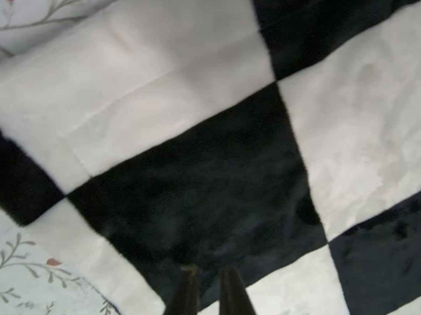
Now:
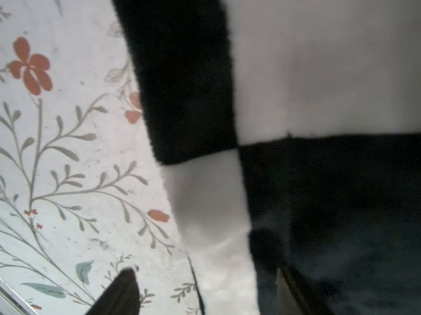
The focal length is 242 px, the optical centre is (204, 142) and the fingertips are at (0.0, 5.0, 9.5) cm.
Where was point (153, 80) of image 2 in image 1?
out of view
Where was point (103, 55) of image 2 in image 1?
out of view
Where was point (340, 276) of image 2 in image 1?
[181, 239]
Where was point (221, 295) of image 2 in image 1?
[120, 292]
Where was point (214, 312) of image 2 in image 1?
[124, 308]
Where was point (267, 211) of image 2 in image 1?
[104, 223]
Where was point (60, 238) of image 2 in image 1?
out of view
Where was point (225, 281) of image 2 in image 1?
[115, 280]
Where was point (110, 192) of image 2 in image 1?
[13, 262]
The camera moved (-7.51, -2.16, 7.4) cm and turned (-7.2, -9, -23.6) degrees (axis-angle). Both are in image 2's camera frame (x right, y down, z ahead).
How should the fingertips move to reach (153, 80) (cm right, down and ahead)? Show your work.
In image 1: out of view, so can't triangulate
Depth by eye ≈ 8.8 cm
Right of the camera = (x - centre x) × depth / focal length = (153 - 204) × 8.8 / 242 = -1.9 cm
Down from the camera = (y - centre y) × depth / focal length = (80 - 142) × 8.8 / 242 = -2.3 cm
From the fingertips = (right, down, depth) - fingertips = (-1.9, -2.3, 8.8) - (0.0, 5.0, 9.5) = (-1.9, -7.3, -0.7) cm
Between the fingers? no
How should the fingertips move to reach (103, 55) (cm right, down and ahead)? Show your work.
In image 1: out of view, so can't triangulate
Depth by eye ≈ 9.0 cm
Right of the camera ≈ -3.7 cm
Down from the camera ≈ -3.0 cm
From the fingertips = (right, down, depth) - fingertips = (-3.7, -3.0, 9.0) - (0.0, 5.0, 9.5) = (-3.7, -8.0, -0.5) cm
Between the fingers? no
